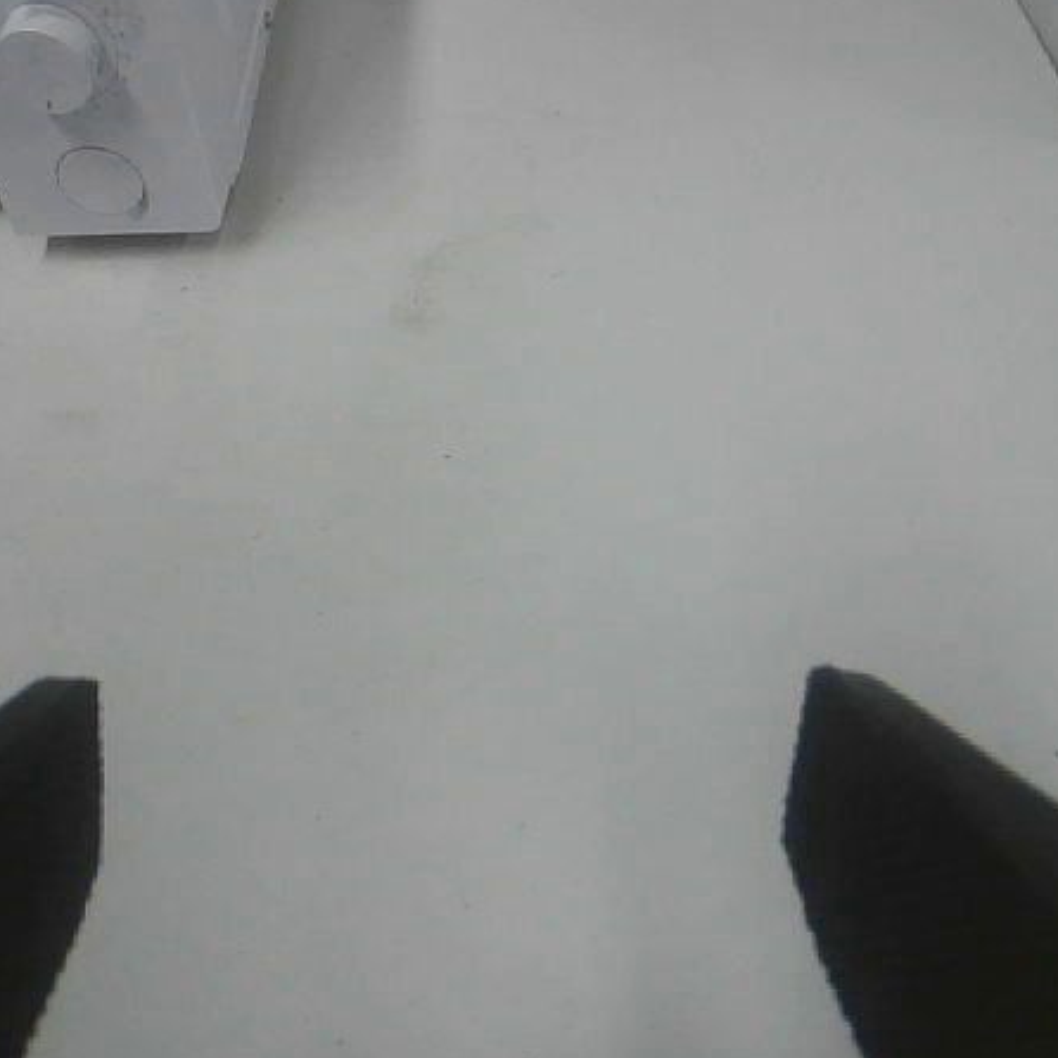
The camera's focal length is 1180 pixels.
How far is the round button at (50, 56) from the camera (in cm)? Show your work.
True size ≈ 3.8 cm
Edges: (24, 104), (74, 15)
Apparent size = √((74 - 24)² + (104 - 15)²) = 102 px
Distance = focal length · true size / apparent size = 1180 · 3.8 / 102 = 44.0 cm
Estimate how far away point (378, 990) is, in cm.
33.7
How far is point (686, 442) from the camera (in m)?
0.453
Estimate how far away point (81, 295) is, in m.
0.520
